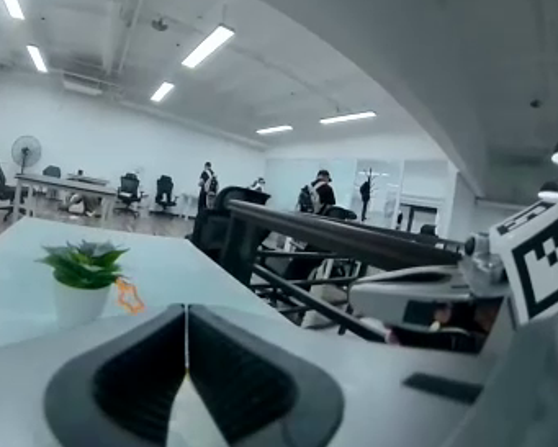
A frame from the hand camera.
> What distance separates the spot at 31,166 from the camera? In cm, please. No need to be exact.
338 centimeters
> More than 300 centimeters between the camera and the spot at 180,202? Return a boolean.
true
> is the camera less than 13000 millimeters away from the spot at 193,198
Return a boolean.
true
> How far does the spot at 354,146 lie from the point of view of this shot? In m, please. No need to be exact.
5.64 meters
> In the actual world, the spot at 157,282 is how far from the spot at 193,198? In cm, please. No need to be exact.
533 centimeters
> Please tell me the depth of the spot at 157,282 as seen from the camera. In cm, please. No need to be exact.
63 centimeters
